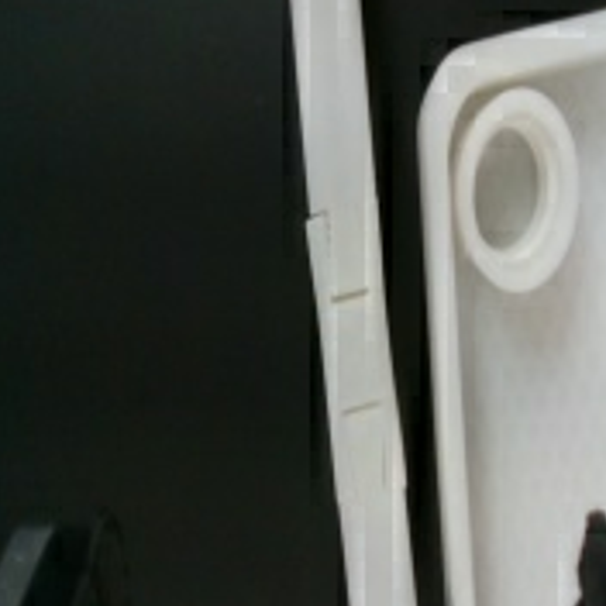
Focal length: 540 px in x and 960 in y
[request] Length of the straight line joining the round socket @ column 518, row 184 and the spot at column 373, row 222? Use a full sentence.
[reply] The vector from the round socket @ column 518, row 184 to the spot at column 373, row 222 has a length of 0.05 meters.
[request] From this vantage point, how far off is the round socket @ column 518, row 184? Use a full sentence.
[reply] The estimated depth of the round socket @ column 518, row 184 from the camera is 0.18 meters.
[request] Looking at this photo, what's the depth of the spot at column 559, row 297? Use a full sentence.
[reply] The distance from the camera to the spot at column 559, row 297 is 0.18 meters.
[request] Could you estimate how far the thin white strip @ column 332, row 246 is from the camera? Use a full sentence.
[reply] The distance between the lens and the thin white strip @ column 332, row 246 is 0.17 meters.
